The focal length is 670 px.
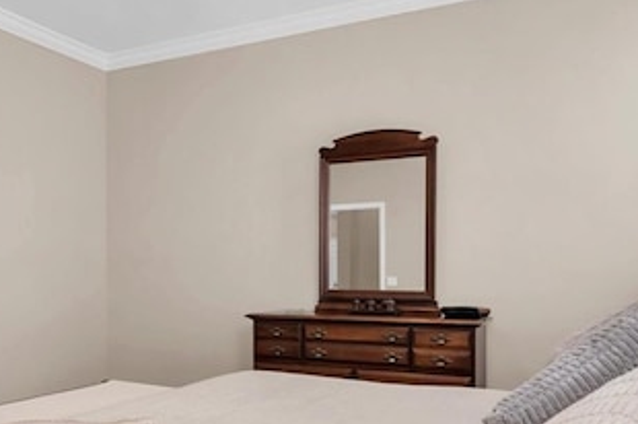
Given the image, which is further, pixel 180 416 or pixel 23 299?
pixel 23 299

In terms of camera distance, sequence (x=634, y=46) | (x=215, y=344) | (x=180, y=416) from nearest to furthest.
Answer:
(x=180, y=416)
(x=634, y=46)
(x=215, y=344)

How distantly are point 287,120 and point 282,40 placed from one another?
1.80ft

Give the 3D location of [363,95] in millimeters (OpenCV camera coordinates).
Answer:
(256, -732, 4498)

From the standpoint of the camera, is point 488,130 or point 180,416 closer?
point 180,416

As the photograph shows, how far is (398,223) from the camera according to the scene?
4.29 meters

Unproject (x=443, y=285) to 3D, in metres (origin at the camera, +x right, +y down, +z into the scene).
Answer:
(0.72, 0.45, 4.20)

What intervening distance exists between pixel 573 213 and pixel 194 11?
2597 millimetres

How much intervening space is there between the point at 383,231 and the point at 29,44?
8.97ft

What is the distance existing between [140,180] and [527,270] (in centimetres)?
278

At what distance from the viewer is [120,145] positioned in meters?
5.16

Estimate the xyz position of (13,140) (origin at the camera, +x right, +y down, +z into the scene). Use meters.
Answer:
(-2.07, -0.49, 4.32)

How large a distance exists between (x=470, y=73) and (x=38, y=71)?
2.86 meters

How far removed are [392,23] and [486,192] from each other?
1214 millimetres

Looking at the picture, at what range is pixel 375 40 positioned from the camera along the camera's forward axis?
4490mm

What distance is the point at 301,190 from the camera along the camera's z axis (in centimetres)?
459

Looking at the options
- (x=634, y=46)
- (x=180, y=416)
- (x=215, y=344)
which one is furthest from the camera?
(x=215, y=344)

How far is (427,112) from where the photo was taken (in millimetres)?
4350

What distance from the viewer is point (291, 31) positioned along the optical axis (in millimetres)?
4683

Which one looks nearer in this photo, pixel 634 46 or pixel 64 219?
pixel 634 46

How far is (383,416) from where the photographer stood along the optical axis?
215 centimetres

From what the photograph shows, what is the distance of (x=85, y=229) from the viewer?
4936 millimetres

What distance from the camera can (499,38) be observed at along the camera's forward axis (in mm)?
4233
